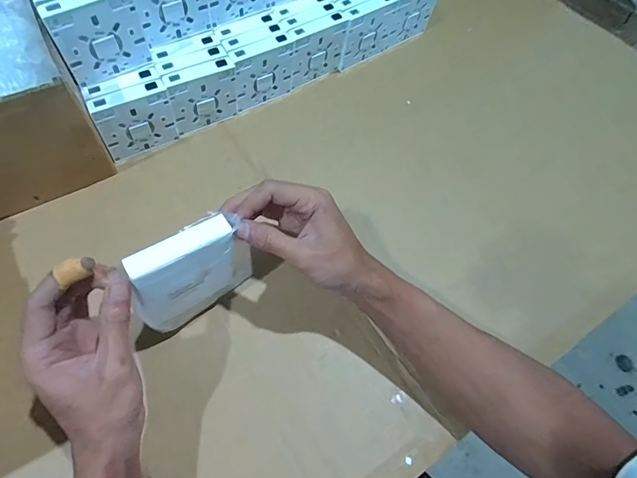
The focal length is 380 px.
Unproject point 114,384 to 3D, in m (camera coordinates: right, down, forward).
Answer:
(-0.138, 0.098, 0.251)

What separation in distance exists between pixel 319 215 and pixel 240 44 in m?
0.28

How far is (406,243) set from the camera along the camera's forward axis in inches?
17.98

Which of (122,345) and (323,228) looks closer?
(122,345)

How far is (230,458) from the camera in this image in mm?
347

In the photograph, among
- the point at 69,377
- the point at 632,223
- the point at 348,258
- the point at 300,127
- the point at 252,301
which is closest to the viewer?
the point at 69,377

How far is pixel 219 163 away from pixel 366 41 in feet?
0.93

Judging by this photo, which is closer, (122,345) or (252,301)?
(122,345)

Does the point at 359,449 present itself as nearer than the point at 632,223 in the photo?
Yes

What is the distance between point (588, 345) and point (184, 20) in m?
1.40

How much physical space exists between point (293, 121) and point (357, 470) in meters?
0.41

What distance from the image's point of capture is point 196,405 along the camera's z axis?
0.36 metres

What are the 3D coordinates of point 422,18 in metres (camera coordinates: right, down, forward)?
(0.158, -0.344, 0.599)

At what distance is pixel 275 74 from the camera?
50.1 cm

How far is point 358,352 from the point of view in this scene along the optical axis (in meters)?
0.41

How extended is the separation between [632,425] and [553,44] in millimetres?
1091

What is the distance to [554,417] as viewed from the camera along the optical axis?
33.2 cm

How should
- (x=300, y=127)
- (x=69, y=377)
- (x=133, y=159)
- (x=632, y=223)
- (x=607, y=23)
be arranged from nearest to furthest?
(x=69, y=377) → (x=133, y=159) → (x=300, y=127) → (x=632, y=223) → (x=607, y=23)

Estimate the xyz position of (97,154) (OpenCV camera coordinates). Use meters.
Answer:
(-0.250, -0.095, 0.404)

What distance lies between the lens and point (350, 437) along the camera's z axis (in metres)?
0.37

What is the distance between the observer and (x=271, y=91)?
523 millimetres

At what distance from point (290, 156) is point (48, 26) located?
0.947 ft

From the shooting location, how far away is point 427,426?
0.38 metres
